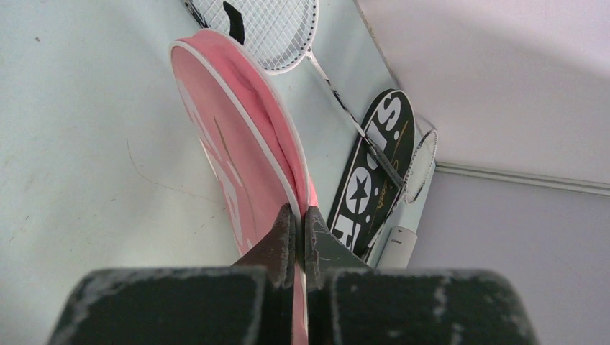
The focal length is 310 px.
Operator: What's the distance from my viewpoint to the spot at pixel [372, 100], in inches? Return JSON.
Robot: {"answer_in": 24.5}
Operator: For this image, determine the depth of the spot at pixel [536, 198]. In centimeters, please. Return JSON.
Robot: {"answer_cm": 90.1}
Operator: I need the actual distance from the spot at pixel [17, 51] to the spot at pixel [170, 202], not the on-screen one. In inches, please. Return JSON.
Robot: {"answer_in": 6.6}
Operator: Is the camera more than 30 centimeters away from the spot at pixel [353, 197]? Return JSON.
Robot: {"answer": true}
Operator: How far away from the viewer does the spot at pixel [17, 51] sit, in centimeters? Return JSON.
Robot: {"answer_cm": 21.6}
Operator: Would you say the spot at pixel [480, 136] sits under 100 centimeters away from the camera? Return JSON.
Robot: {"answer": true}
